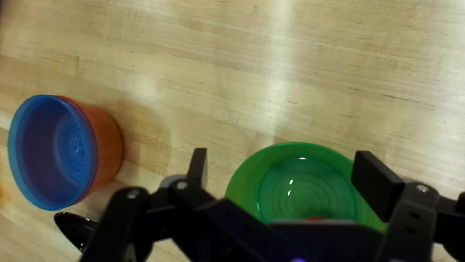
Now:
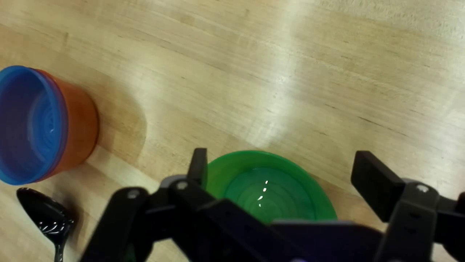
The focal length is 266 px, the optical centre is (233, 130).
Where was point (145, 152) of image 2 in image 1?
[172, 160]
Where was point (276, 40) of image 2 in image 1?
[288, 32]
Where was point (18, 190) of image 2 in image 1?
[55, 216]
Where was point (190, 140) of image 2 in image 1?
[216, 142]
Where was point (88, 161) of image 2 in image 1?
[117, 177]
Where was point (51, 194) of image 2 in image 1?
[85, 215]
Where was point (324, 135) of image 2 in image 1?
[351, 118]
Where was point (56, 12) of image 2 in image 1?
[64, 37]
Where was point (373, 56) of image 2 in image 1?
[389, 32]
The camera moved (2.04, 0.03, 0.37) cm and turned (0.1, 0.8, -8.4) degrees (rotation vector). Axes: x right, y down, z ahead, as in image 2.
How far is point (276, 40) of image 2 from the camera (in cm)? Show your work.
Same point in image 1: (288, 32)
Lens distortion: small
Without the rotation = (288, 32) rotated by (-0.1, -0.8, 8.4) degrees = (298, 42)
Parallax in x = 298 - 276 = 22 px
Pixels from centre = 298 - 233 = 65 px
Depth = (focal length · move right - pixels from centre · move ahead) / parallax = (266 · 2.04 - 65 · 0.37) / 22 = (542.64 - 24.05) / 22 = 518.59 / 22 = 23.6 cm
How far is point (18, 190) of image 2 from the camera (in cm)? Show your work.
Same point in image 1: (55, 216)
Lens distortion: small
Without the rotation = (55, 216) rotated by (-0.1, -0.8, 8.4) degrees = (39, 190)
Parallax in x = 39 - 18 = 21 px
Pixels from centre = 39 - 233 = -194 px
Depth = (focal length · move right - pixels from centre · move ahead) / parallax = (266 · 2.04 - (-194) · 0.37) / 21 = (542.64 - (-71.78)) / 21 = 614.42 / 21 = 29.3 cm
